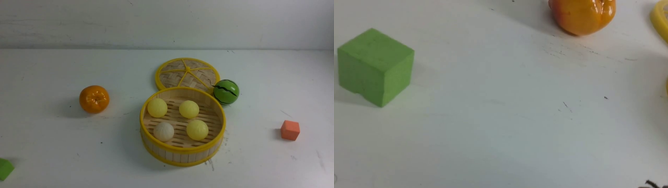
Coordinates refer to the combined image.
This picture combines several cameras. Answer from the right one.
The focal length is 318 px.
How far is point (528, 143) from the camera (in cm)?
26.5
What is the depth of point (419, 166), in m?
0.213
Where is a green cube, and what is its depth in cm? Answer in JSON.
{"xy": [375, 67], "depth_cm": 20.8}
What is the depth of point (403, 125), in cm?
22.9
